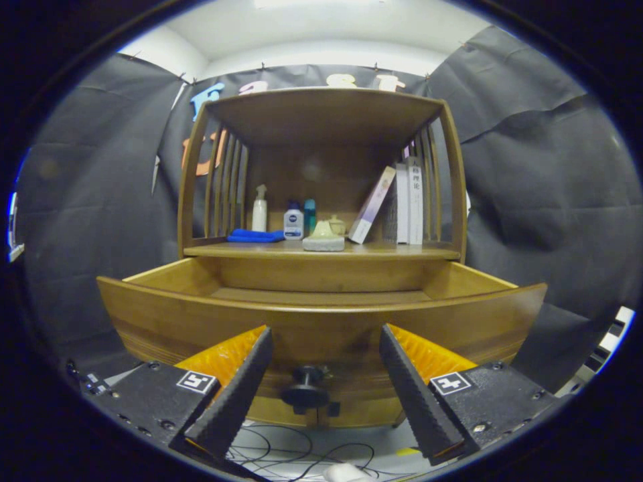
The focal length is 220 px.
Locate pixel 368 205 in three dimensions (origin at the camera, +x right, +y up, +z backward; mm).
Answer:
(115, 99, -514)

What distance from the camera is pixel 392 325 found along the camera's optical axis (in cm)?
13.6

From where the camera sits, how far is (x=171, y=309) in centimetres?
14.5

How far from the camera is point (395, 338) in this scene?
0.117 m

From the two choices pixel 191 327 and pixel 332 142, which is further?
pixel 332 142

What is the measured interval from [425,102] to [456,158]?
0.562 ft

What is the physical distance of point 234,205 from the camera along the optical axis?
609 mm

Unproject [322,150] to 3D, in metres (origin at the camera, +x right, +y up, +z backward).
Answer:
(0.000, 0.343, -0.653)

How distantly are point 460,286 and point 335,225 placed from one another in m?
0.393

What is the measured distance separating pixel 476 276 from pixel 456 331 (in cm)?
15.7

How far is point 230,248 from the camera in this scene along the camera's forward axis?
1.375ft

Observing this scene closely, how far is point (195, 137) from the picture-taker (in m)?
0.354

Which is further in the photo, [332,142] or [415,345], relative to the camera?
[332,142]

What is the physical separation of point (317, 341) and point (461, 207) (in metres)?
0.360

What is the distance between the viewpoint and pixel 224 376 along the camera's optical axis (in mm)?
75

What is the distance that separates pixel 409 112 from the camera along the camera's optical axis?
39.1cm

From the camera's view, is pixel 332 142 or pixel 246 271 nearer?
pixel 246 271

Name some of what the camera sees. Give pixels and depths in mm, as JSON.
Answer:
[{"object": "pulled-out curved brown wooden drawer", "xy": [319, 325], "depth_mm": 143}, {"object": "folded blue cloth", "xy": [256, 236], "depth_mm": 554}, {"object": "wooden cabinet", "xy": [323, 134], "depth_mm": 567}, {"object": "smooth wooden countertop", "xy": [392, 252], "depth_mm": 366}]
